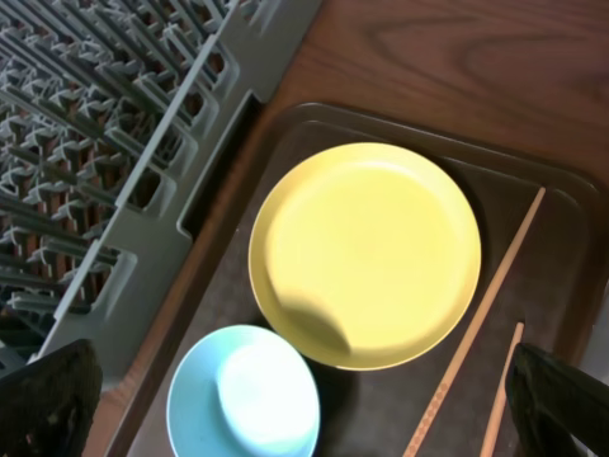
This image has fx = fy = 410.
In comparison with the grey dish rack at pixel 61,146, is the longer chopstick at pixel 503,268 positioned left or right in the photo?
right

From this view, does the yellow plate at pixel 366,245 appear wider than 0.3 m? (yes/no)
no

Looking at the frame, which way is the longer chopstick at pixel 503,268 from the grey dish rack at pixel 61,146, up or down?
down

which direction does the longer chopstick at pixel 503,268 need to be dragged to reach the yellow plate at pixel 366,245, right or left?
left

